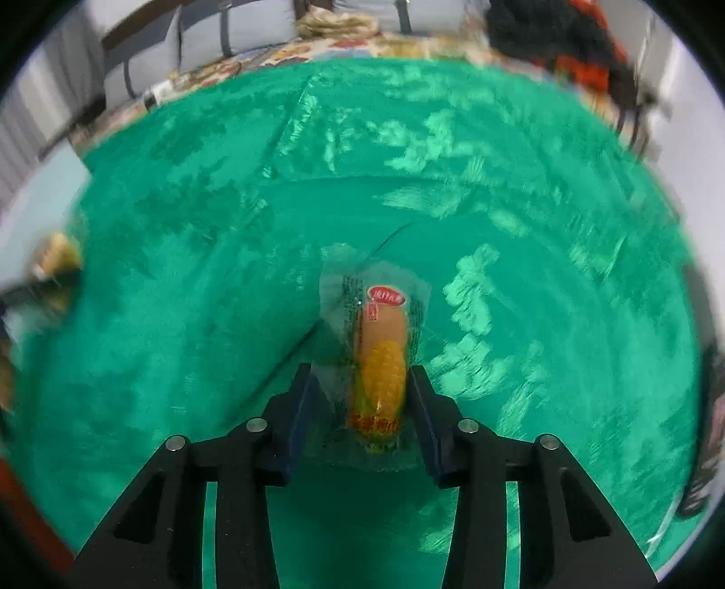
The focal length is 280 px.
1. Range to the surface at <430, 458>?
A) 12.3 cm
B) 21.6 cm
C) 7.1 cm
C
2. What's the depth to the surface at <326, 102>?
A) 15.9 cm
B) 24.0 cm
B
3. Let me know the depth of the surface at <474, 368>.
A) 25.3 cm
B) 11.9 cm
B
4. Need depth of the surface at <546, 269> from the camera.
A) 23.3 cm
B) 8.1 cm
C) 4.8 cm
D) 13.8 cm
D
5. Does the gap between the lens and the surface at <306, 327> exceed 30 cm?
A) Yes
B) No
B
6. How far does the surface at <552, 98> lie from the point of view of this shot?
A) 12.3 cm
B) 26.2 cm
B
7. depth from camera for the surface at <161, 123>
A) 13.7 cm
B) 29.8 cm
B
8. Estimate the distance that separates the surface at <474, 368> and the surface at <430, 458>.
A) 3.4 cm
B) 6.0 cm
B
